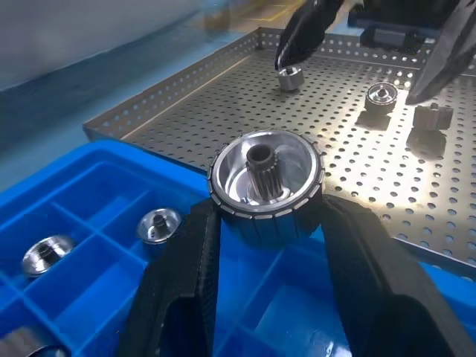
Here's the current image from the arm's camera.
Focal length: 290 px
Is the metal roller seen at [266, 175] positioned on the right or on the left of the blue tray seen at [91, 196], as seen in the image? right
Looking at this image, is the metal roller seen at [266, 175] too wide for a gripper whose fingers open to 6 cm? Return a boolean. false
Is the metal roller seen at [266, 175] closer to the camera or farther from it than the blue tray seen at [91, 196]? closer
